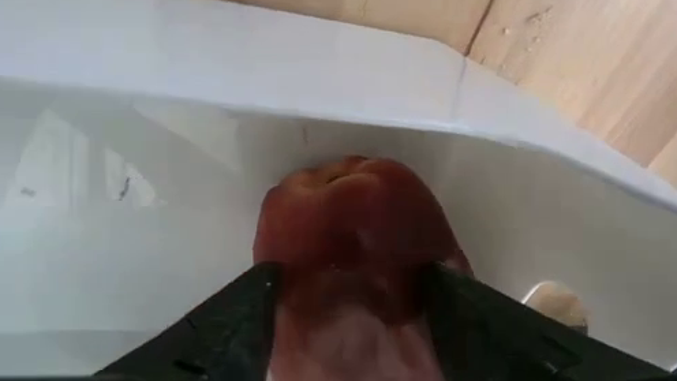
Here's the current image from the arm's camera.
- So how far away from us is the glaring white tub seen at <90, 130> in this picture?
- about 107 mm
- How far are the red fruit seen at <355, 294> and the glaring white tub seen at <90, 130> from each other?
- about 76 mm
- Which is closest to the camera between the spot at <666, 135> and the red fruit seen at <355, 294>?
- the red fruit seen at <355, 294>
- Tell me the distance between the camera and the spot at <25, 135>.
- about 104 mm
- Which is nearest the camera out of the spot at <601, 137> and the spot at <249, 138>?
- the spot at <249, 138>
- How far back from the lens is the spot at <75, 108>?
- about 103 mm
